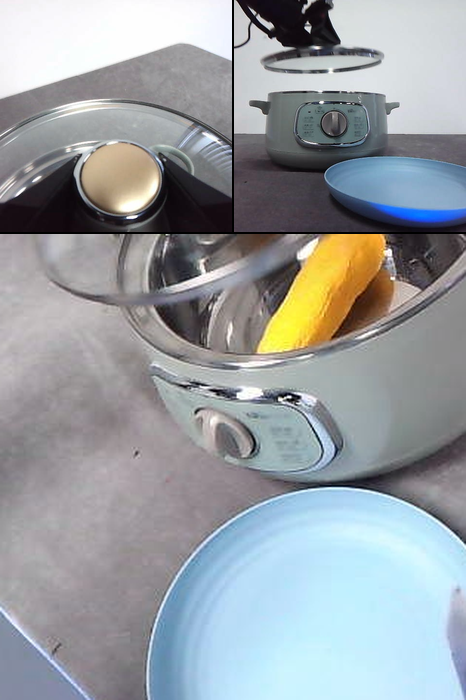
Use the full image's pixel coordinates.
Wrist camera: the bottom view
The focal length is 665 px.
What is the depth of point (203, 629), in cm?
41.4
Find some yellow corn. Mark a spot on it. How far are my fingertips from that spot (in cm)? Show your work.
Where the fingertips would meet: at (224, 621), depth: about 13.4 cm
Yellow corn: at (324, 288), depth: about 41.9 cm
Ahead = object depth - fingertip depth = 41.9 - 13.4 = 28.5 cm
Right of the fingertips: about 6.2 cm
Down from the fingertips: about -15.4 cm
Total distance = sqrt(ahead^2 + right^2 + down^2) = sqrt(28.5^2 + 6.2^2 + (-15.4)^2) = 33.0 cm
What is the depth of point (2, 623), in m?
0.49
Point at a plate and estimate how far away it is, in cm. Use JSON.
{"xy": [324, 657], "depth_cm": 37.9}
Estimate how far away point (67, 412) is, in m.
0.58
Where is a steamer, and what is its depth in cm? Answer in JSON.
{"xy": [391, 391], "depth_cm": 35.0}
